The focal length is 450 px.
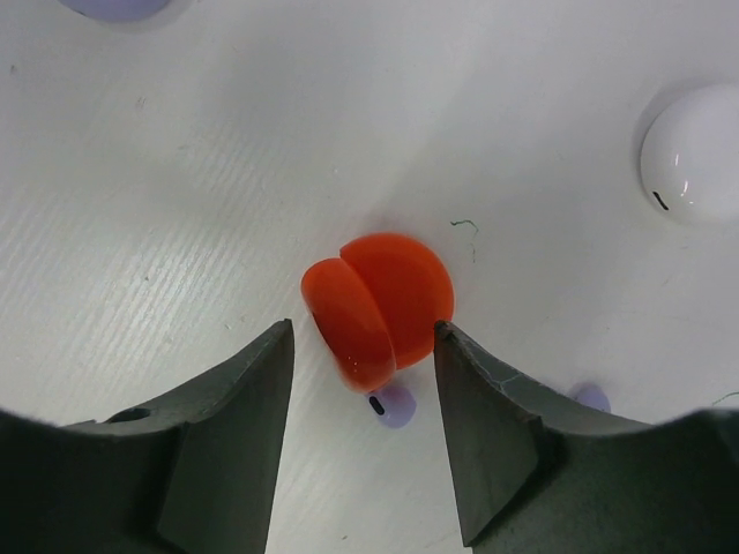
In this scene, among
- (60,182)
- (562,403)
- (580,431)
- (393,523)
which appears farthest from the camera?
(393,523)

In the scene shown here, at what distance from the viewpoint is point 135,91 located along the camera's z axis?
0.16 meters

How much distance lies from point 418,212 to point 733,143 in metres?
0.11

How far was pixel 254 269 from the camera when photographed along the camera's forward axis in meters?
0.17

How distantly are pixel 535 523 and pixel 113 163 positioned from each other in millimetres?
168

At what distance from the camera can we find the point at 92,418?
6.75 inches

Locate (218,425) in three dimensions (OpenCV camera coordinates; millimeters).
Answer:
(-25, 24, 74)

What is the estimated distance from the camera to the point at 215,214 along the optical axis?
16.4 cm

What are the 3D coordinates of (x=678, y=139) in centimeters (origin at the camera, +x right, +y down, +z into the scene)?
(10.7, -4.8, 15.4)

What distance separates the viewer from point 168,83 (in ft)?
0.52

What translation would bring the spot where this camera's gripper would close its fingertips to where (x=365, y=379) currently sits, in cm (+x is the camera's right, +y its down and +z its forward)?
(0.1, 1.5, -0.7)

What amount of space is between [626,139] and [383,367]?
0.415ft

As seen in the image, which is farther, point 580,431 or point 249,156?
point 249,156

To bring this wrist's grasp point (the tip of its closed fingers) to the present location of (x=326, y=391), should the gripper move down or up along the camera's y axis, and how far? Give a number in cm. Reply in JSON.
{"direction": "down", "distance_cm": 2.7}

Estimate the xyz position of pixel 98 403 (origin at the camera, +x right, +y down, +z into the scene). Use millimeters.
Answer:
(-104, 48, 171)

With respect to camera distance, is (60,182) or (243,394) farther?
(60,182)

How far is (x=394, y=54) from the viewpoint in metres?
0.16

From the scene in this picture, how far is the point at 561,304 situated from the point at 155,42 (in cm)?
17.7

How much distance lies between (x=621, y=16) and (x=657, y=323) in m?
0.12

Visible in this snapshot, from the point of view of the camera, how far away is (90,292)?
16.5 cm

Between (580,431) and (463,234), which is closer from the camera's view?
(580,431)

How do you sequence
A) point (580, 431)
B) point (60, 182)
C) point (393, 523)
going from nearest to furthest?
point (580, 431) → point (60, 182) → point (393, 523)

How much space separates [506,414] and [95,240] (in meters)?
0.15

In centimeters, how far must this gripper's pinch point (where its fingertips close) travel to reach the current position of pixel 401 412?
4.3

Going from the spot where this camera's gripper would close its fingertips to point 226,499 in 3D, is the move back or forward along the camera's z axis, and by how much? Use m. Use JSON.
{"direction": "back", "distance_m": 0.072}

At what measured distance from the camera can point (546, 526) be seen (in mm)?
64

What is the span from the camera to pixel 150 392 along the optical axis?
0.17m
